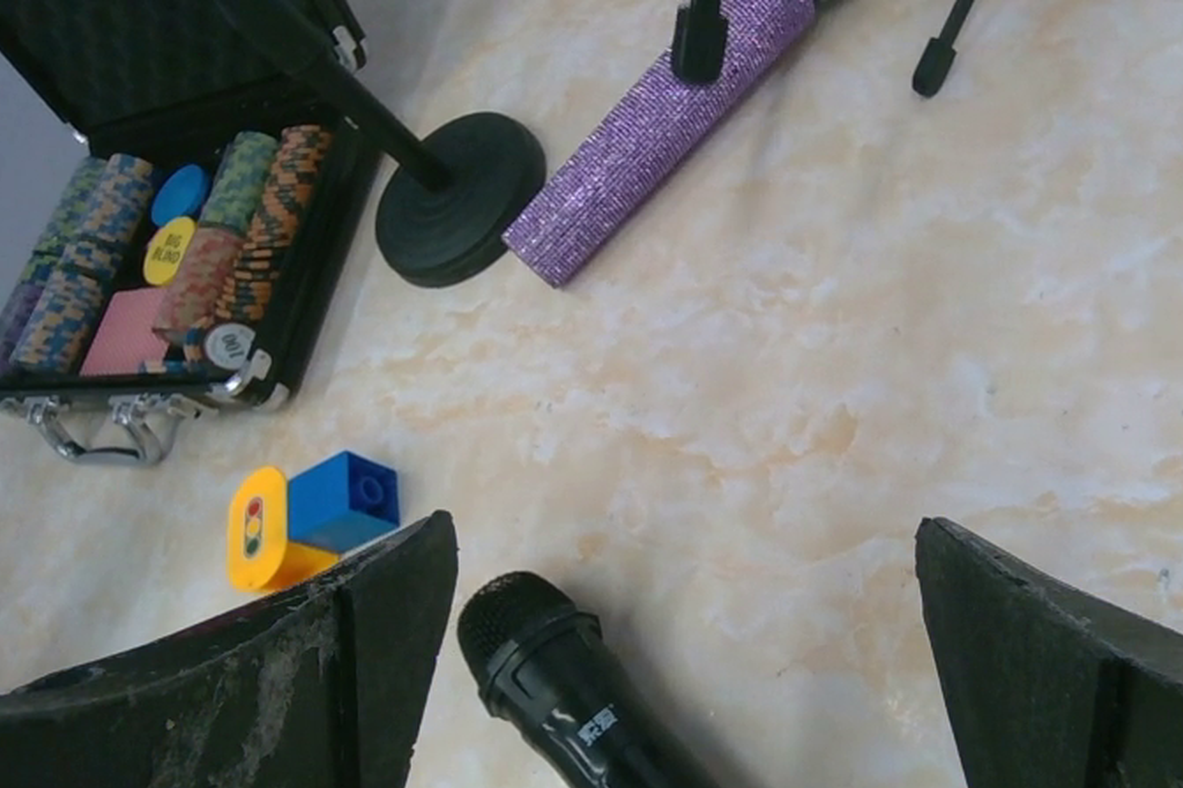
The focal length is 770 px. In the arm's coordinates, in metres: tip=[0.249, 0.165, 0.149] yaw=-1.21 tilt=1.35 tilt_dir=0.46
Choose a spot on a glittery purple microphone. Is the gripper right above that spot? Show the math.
Glittery purple microphone: at (665, 115)
Spot straight below the gripper: (851, 652)
Error right in the image ≈ -0.059 m
Error up in the image ≈ 0.246 m
Image right, in the arm's axes = (cos(yaw), sin(yaw)) = (cos(-1.21), sin(-1.21)) = (0.353, -0.936)
Image up, in the arm's axes = (-sin(yaw), cos(yaw)) = (0.936, 0.353)
Move = error right × image right + error up × image up = -0.059 × (0.353, -0.936) + 0.246 × (0.936, 0.353) = (0.209, 0.142) m
Target = tip + move = (0.249, 0.165) + (0.209, 0.142) = (0.458, 0.307) m
Length of the move = √(0.209² + 0.142²) = 0.253 m
Lined up (within 0.02 m)? 0.253 ≥ 0.02, so no
